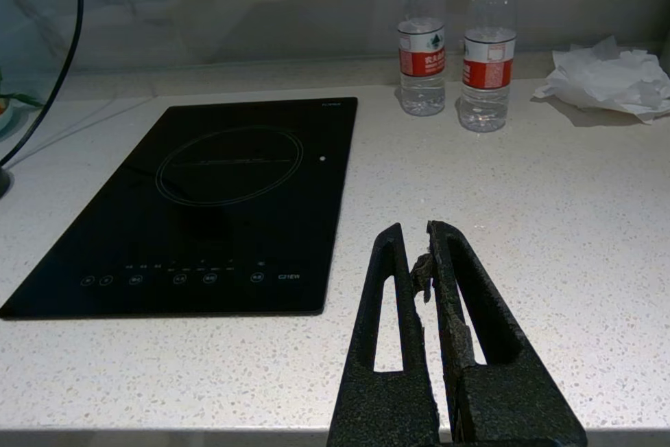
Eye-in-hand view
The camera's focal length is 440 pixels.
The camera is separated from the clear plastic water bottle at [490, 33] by 53.6 cm.
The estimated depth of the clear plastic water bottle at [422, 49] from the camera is 59.3 cm.
